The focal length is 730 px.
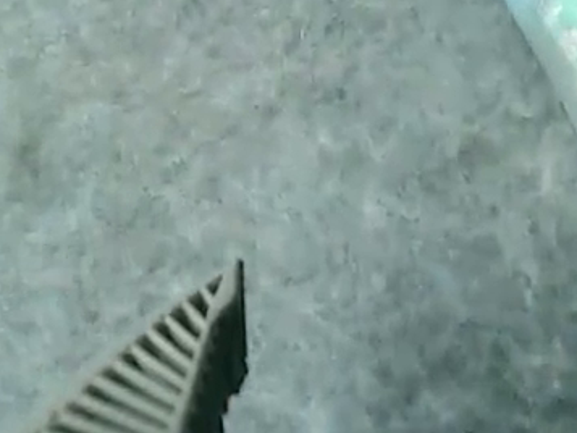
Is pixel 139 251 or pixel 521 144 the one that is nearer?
pixel 521 144

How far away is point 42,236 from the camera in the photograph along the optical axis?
0.720 feet

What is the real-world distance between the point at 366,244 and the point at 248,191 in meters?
0.039

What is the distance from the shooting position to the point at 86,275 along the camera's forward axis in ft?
0.682

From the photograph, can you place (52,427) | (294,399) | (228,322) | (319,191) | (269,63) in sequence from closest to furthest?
(52,427) → (228,322) → (294,399) → (319,191) → (269,63)

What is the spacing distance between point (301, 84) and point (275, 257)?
5.6cm

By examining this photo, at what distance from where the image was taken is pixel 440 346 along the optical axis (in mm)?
170

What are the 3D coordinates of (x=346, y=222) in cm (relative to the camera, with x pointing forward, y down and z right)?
(19.0, 0.1, 1.5)

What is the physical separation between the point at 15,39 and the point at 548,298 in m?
0.205

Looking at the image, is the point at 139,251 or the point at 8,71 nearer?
the point at 139,251

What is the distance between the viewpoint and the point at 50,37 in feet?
0.858

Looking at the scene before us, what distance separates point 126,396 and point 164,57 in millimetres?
163

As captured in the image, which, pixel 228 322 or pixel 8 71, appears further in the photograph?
pixel 8 71

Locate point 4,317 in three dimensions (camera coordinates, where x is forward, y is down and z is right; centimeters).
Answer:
(21.0, 2.8, -7.9)

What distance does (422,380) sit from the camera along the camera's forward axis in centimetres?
16.7

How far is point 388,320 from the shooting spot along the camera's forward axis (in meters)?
0.175

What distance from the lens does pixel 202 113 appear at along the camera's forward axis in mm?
223

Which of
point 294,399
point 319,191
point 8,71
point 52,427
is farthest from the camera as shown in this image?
point 8,71

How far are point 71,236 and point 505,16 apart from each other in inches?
5.52

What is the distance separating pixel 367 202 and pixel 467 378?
0.167ft

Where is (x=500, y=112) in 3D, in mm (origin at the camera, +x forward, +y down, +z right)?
(191, -28, 56)

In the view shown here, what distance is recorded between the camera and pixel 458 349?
0.169 meters

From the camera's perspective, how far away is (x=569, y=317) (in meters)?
0.166
